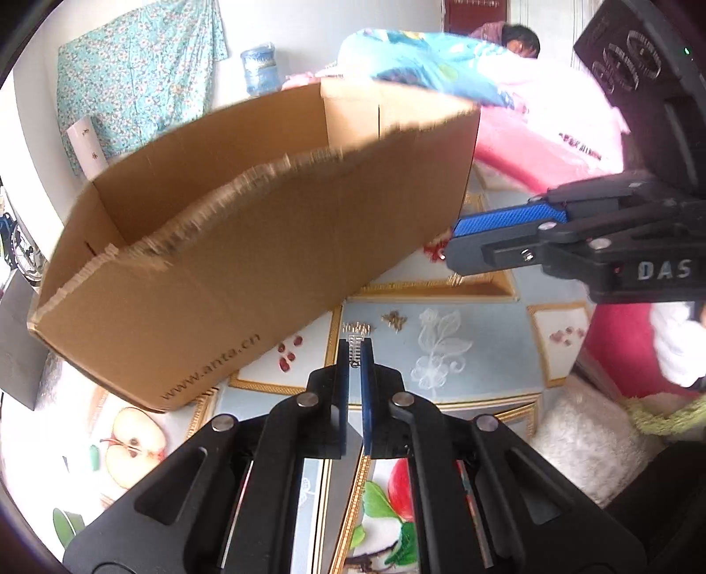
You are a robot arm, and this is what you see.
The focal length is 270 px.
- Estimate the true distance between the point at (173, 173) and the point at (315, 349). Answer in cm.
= 24.3
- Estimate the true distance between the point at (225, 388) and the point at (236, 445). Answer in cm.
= 10.7
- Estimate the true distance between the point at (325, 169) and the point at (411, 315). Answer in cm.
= 11.4
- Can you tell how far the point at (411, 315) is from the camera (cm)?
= 18.3
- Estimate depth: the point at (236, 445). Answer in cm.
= 6.0
